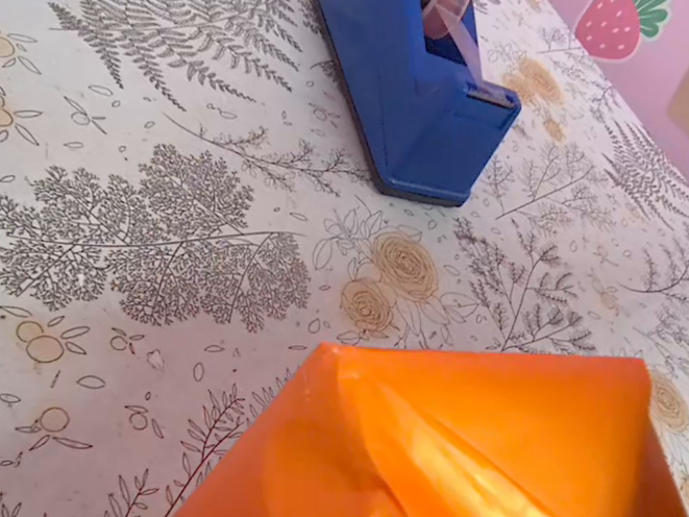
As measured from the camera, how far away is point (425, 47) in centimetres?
38.7

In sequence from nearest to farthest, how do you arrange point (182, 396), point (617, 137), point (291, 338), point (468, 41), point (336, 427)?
point (336, 427), point (182, 396), point (291, 338), point (468, 41), point (617, 137)

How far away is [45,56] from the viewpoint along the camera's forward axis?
310 mm

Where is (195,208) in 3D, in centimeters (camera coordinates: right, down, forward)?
(-6.4, -1.8, 30.3)

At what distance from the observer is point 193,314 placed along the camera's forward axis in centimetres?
27.1

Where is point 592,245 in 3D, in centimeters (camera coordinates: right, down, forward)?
(16.5, -0.5, 46.6)

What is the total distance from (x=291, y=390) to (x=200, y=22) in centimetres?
29.4

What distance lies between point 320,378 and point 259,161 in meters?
0.23

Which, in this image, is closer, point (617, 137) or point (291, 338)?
point (291, 338)

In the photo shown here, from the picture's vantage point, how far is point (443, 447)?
11.3 cm

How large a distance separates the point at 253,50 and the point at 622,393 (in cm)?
29.9

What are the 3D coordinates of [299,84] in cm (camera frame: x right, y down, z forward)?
(-2.5, -8.6, 39.4)

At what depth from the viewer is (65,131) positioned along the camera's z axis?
291 millimetres

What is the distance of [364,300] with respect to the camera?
12.74 inches

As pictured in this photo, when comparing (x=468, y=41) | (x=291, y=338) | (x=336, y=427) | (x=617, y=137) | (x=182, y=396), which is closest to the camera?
(x=336, y=427)

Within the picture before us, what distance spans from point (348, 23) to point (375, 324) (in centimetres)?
17.8

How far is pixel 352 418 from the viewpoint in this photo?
11.1cm

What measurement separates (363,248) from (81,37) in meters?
0.15

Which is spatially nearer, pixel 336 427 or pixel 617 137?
pixel 336 427

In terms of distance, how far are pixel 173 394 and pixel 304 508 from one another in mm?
145

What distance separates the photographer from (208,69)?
36.2 centimetres

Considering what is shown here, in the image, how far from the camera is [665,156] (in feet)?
2.04

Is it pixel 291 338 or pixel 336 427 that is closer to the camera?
pixel 336 427
